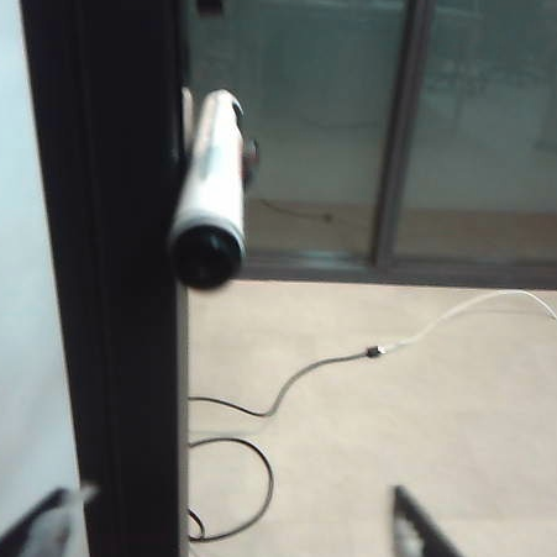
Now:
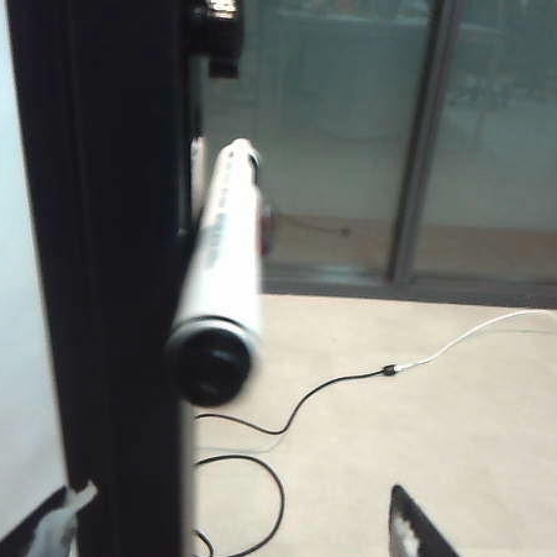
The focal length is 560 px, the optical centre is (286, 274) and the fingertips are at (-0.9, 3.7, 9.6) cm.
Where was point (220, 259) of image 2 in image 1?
[211, 175]
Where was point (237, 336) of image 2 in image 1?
[229, 232]
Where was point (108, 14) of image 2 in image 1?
out of view
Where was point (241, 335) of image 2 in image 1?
[232, 232]
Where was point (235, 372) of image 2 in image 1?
[226, 262]
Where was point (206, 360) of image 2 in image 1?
[202, 248]
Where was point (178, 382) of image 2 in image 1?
[176, 264]
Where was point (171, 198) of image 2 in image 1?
[165, 118]
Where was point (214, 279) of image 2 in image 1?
[207, 190]
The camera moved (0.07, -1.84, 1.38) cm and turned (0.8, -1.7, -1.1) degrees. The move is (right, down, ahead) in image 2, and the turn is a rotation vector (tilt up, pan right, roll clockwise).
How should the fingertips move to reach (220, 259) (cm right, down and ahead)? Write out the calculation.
In image 1: (211, 175)
Lens distortion: small
Corrected for the turn = (211, 175) rotated by (-0.8, 1.7, 1.1) degrees = (230, 182)
Shift in y = 182 - 259 = -77 px
Pixels from centre = 182 - 274 = -92 px
Depth = (focal length * move down - pixels from centre * move ahead) / shift = (560 * (-1.84) - (-92) * 1.38) / (-77) = (-1030.4 - (-126.96)) / (-77) = -903.44 / (-77) = 11.7 cm
Right of the camera = (x - centre x) * depth / focal length = (220 - 286) * 11.7 / 560 = -1.4 cm
Down from the camera = (y - centre y) * depth / focal length = (259 - 274) * 11.7 / 560 = -0.3 cm
From the fingertips = (right, down, depth) - fingertips = (-1.4, -0.3, 11.7) - (-0.9, 3.7, 9.6) = (-0.5, -4.0, 2.1) cm
Would closing now pinch that exact spot? no
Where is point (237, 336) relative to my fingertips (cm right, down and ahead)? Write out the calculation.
In image 1: (229, 232)
Lens distortion: small
Corrected for the turn = (229, 232) rotated by (-0.8, 1.7, 1.1) degrees = (247, 239)
Shift in y = 239 - 336 = -97 px
Pixels from centre = 239 - 274 = -35 px
Depth = (focal length * move down - pixels from centre * move ahead) / shift = (560 * (-1.84) - (-35) * 1.38) / (-97) = (-1030.4 - (-48.3)) / (-97) = -982.1 / (-97) = 10.1 cm
Right of the camera = (x - centre x) * depth / focal length = (237 - 286) * 10.1 / 560 = -0.9 cm
Down from the camera = (y - centre y) * depth / focal length = (336 - 274) * 10.1 / 560 = 1.1 cm
From the fingertips = (right, down, depth) - fingertips = (-0.9, 1.1, 10.1) - (-0.9, 3.7, 9.6) = (0.0, -2.6, 0.5) cm
Would closing now pinch that exact spot? no
